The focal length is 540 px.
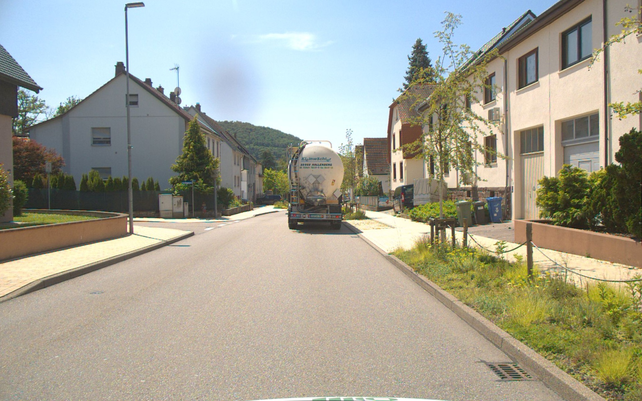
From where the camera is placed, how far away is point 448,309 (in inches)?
297

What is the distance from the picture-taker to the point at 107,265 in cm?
1191

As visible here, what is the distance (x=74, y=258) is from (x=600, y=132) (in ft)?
49.2

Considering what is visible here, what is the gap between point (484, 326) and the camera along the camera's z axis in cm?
628

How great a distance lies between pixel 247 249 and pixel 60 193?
22.3 metres

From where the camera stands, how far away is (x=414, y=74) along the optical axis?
12447 millimetres

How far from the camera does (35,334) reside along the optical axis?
6.15 m

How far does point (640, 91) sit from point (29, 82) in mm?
19660

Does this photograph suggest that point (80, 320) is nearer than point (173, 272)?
Yes

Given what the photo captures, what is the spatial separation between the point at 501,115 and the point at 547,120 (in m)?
4.57

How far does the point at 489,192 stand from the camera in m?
26.4

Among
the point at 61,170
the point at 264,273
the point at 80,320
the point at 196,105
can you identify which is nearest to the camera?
the point at 80,320

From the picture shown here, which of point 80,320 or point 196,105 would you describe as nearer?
point 80,320

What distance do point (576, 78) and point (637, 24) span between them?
51.1 ft

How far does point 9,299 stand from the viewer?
8.08 m

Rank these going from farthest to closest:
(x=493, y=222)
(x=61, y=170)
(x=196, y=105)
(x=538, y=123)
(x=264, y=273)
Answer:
(x=196, y=105)
(x=61, y=170)
(x=493, y=222)
(x=538, y=123)
(x=264, y=273)

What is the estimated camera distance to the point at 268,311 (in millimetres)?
7443

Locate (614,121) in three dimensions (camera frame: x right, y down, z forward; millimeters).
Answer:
(8369, -2108, 15655)

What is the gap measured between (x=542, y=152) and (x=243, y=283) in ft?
51.0

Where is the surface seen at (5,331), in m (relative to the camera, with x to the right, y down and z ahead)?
(-3.67, 1.47, 6.18)

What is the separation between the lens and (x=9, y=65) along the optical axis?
18.8 metres

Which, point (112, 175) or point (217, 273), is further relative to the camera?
point (112, 175)

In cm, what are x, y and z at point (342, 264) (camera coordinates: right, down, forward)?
(39, 150, 1257)
